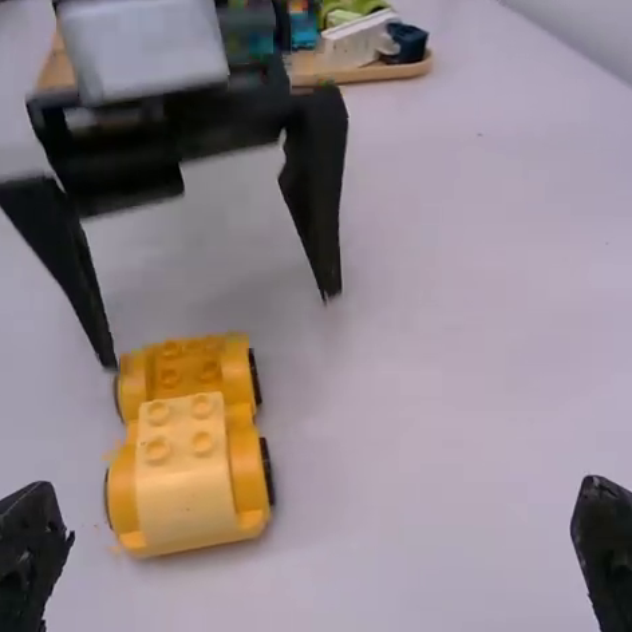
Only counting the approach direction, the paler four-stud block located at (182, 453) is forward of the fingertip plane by 0.073 m.
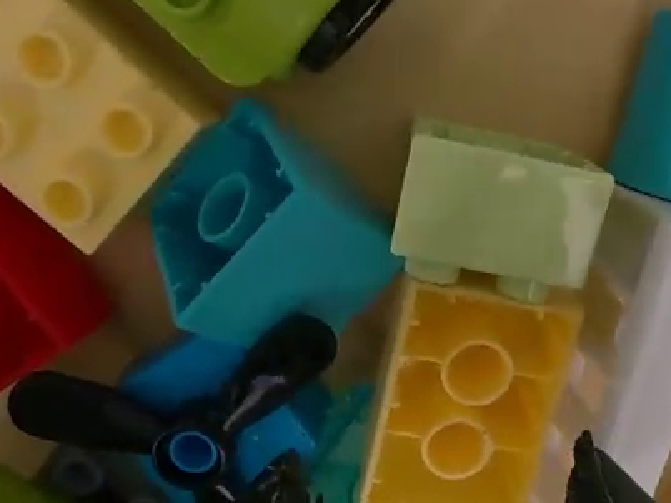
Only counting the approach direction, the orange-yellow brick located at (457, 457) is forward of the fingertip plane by 0.018 m.
